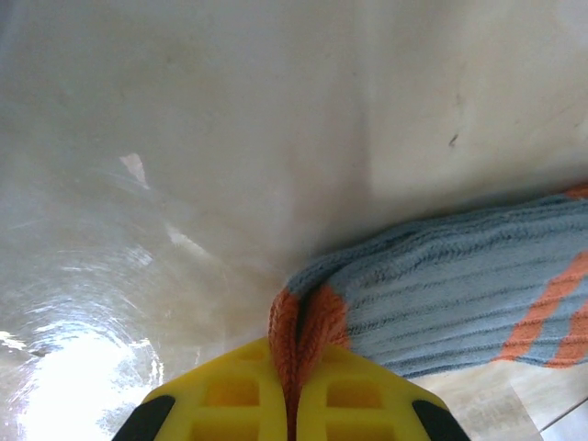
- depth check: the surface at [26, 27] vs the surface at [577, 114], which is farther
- The surface at [577, 114], I'd say.
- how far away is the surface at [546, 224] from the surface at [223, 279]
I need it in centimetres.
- Approximately 7.2 centimetres.
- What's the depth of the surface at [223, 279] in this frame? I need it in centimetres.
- The surface at [223, 279] sits about 8.1 centimetres away.
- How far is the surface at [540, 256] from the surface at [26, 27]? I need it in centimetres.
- Close to 10.5 centimetres.
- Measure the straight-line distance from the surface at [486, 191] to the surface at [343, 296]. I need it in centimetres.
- Straight line: 3.8 centimetres.
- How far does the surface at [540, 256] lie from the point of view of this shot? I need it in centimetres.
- Maybe 8.6 centimetres.
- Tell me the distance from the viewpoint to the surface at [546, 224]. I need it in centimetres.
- The camera is 7.9 centimetres from the surface at [546, 224].
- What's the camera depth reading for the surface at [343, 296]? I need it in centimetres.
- It's about 8.2 centimetres away.
